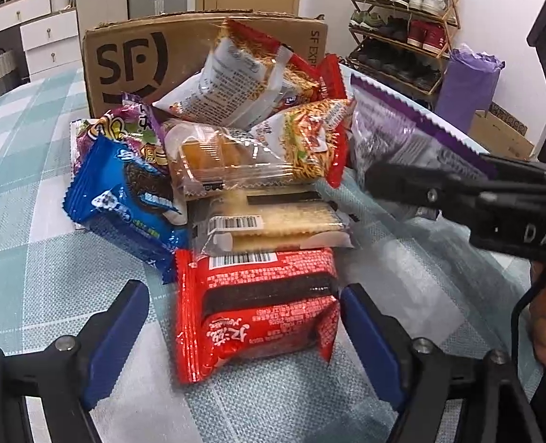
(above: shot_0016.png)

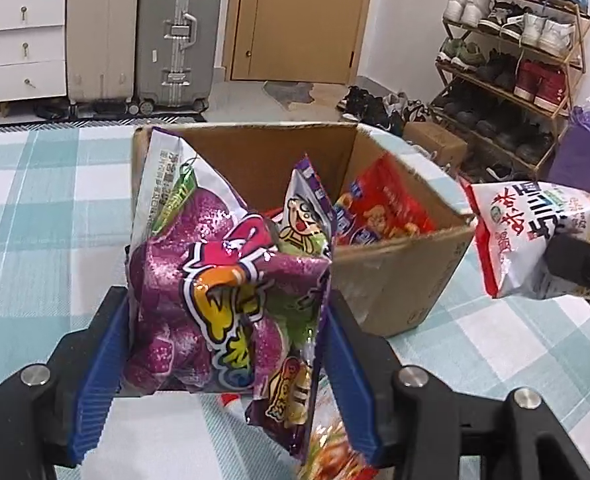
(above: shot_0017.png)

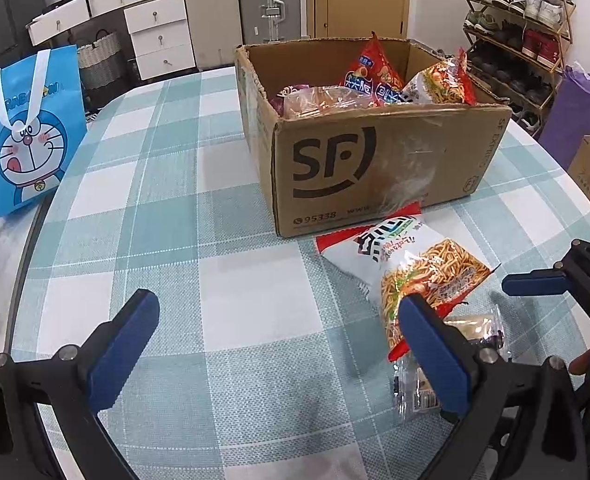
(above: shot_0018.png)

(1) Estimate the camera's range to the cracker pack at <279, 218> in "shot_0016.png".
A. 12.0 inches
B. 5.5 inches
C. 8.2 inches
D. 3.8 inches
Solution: B
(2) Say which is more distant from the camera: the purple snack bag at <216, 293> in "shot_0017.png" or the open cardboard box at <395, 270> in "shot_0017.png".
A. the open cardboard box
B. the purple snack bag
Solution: A
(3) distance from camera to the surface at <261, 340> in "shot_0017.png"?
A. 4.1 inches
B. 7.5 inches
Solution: A
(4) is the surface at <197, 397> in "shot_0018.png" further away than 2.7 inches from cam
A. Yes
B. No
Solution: A
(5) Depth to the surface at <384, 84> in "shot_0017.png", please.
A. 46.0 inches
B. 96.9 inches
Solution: B
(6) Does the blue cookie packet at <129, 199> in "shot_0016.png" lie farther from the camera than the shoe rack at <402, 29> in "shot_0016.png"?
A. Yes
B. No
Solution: B
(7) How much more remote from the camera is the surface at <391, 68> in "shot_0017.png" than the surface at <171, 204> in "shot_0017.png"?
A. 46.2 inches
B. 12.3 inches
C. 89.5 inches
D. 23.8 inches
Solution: C
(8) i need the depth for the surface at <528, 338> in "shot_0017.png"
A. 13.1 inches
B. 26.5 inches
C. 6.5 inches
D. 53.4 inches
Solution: A
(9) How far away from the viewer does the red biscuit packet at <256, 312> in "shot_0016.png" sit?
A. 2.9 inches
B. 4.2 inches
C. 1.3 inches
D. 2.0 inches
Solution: B
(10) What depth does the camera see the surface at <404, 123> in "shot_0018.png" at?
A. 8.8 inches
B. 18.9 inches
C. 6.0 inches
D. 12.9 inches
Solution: C
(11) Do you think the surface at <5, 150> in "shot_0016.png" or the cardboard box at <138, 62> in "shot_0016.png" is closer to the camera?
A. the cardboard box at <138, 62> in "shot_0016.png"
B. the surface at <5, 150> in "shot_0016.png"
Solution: A
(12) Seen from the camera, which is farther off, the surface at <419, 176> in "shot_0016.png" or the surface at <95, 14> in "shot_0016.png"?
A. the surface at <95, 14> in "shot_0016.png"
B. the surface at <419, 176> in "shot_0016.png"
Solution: A
